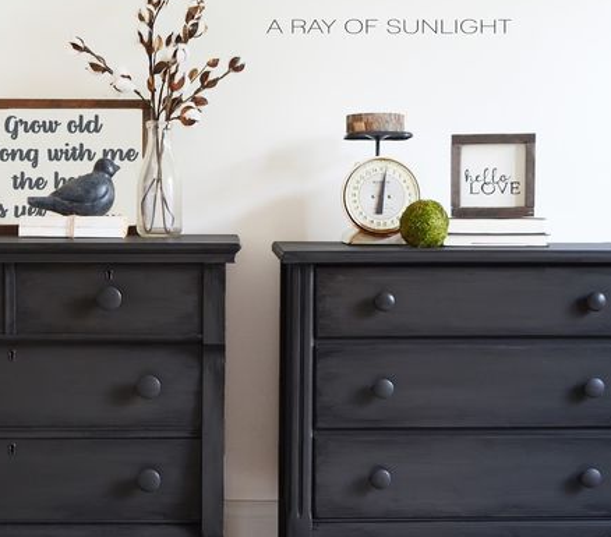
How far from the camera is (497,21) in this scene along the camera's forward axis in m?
2.26

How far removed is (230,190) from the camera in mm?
2217

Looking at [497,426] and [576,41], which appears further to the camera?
[576,41]

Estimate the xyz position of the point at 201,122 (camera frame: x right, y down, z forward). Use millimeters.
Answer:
(-290, -408, 2193)

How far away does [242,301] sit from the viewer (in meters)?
2.25

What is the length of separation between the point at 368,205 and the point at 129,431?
0.81 meters

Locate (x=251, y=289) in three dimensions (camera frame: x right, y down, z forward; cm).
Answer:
(-15, 6, 224)

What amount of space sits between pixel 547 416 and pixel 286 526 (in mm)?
645

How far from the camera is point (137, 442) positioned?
1.80m

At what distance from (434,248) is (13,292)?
0.96 meters

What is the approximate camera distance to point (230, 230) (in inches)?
87.6

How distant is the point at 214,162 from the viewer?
220 centimetres

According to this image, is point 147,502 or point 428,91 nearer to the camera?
point 147,502

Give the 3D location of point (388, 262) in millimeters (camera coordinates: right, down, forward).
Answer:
(183, -13, 1808)

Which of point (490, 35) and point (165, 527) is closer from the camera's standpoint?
point (165, 527)

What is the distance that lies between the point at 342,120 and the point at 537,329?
78 centimetres

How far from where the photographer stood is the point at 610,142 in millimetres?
2315

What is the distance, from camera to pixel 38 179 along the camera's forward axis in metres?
2.09

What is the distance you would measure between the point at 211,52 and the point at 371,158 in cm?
53

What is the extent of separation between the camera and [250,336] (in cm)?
225

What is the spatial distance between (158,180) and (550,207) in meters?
1.10
